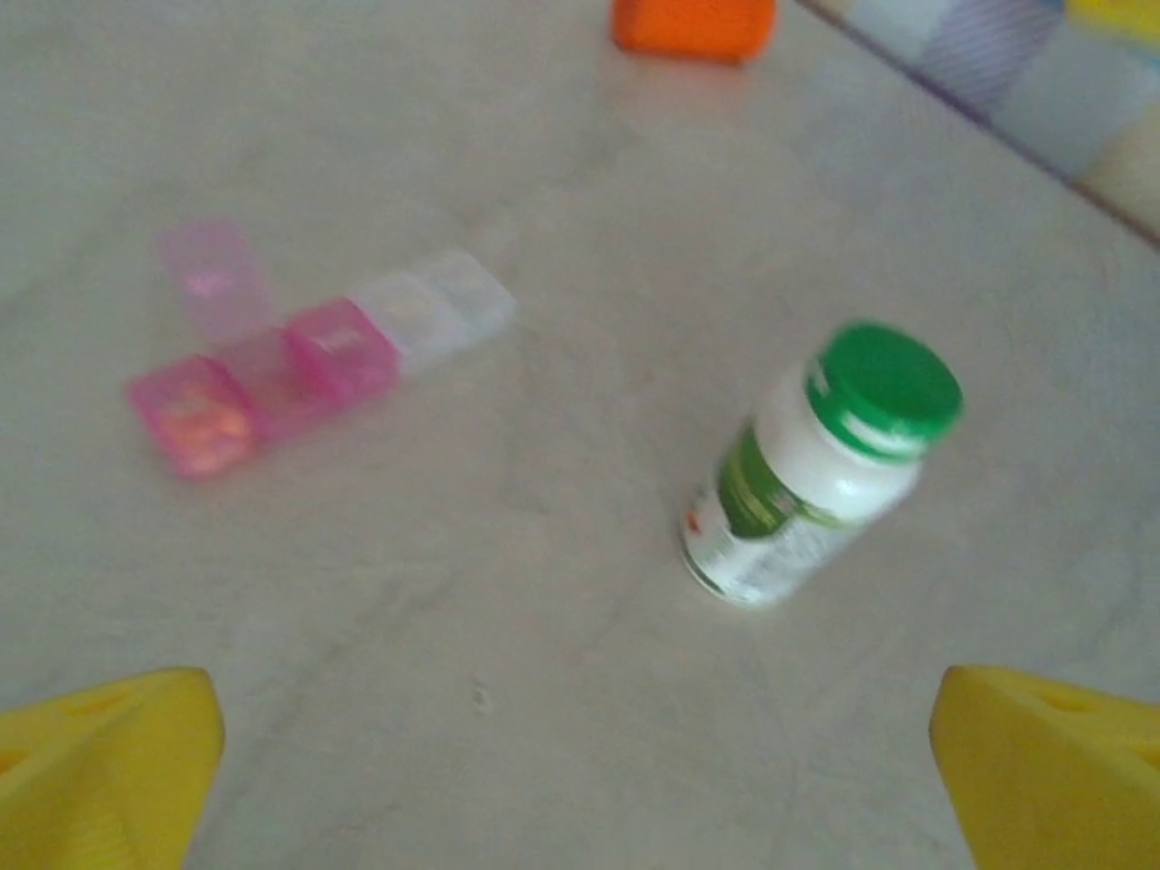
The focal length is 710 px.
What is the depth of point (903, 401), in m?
0.19
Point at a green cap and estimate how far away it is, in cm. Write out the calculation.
Location: (879, 390)
Opposite edges: (826, 348), (939, 439)
Size in the image = sqrt((939 - 826)^2 + (439 - 348)^2) = 145 px
Real size: about 3.8 cm
Depth = focal length * real size / size in the image = 710 * 3.8 / 145 = 18.6 cm
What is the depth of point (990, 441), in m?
0.35
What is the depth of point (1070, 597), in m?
0.30
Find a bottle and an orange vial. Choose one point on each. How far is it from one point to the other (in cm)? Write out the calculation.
Bottle: at (827, 454), depth: about 19.6 cm
Orange vial: at (727, 31), depth: about 50.1 cm
Gap in the image plane: about 29.5 cm
Depth gap = 50.1 - 19.6 = 30.5 cm
Total distance = sqrt(gap in the image plane^2 + depth gap^2) = sqrt(29.5^2 + 30.5^2) = 42.4 cm
